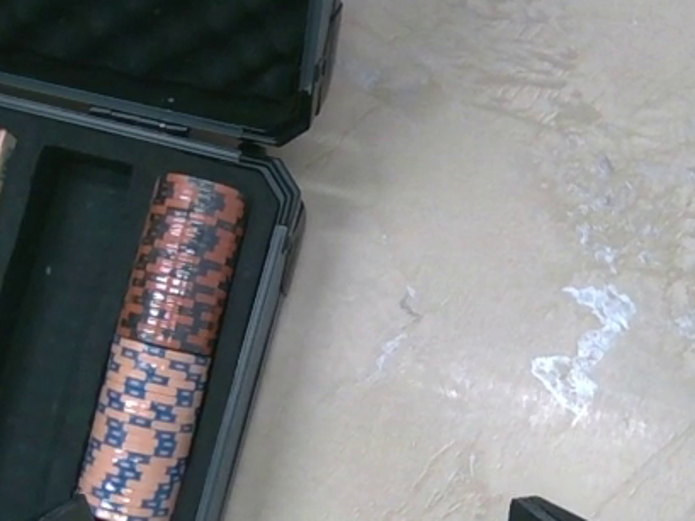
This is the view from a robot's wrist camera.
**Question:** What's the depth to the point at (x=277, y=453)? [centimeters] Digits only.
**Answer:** 33.6

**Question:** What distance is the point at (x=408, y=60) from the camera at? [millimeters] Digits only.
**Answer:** 364

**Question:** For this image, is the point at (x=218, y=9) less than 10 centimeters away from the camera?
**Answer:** no

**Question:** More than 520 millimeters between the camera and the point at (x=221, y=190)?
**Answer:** no

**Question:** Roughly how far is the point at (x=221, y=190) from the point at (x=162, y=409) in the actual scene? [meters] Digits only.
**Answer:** 0.087

